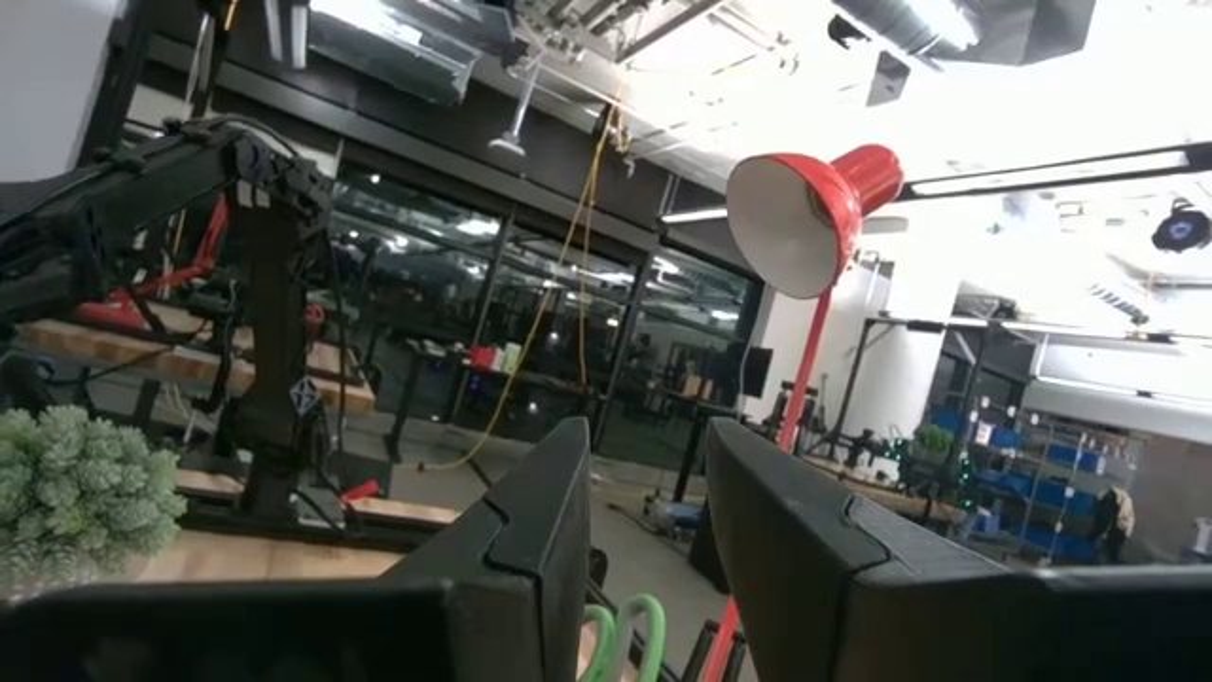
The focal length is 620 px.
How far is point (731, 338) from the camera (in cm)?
539.4
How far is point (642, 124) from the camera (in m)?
4.66
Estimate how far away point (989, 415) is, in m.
4.80
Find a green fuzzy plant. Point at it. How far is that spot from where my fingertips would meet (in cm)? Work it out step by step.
Where the fingertips would meet: at (663, 441), depth ≈ 10.9 cm
Green fuzzy plant: at (89, 502), depth ≈ 41.9 cm
Ahead = object depth - fingertip depth = 41.9 - 10.9 = 31.0 cm
Right of the fingertips ≈ -36.2 cm
Down from the fingertips ≈ 9.6 cm
Total distance = sqrt(ahead^2 + right^2 + down^2) = sqrt(31.0^2 + (-36.2)^2 + 9.6^2) = 48.6 cm
